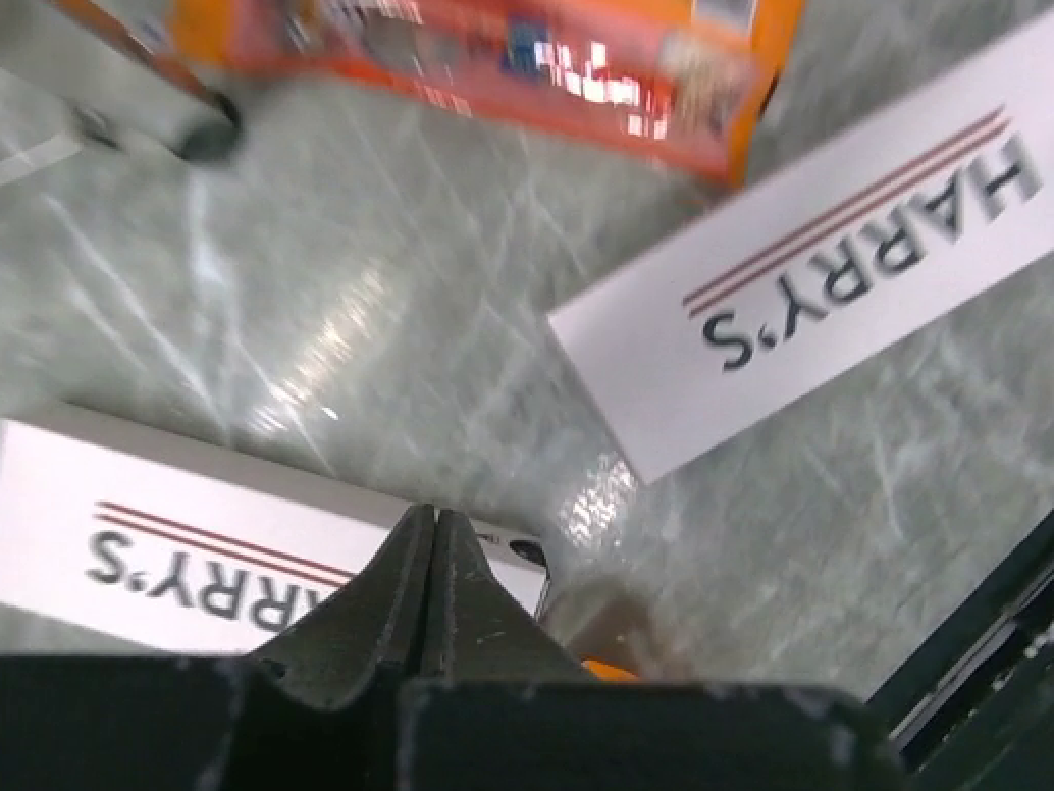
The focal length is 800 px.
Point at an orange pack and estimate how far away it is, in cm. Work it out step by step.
Position in the image: (641, 45)
Endpoints: (192, 62), (783, 62)
Size in pixels = 783 − 192 = 591 px
Physical size ≈ 17.6 cm
Distance = focal length × physical size ÷ size in pixels = 800 × 17.6 ÷ 591 = 23.8 cm
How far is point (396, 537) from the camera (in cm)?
12.6
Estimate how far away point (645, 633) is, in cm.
27.0
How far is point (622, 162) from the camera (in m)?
0.25
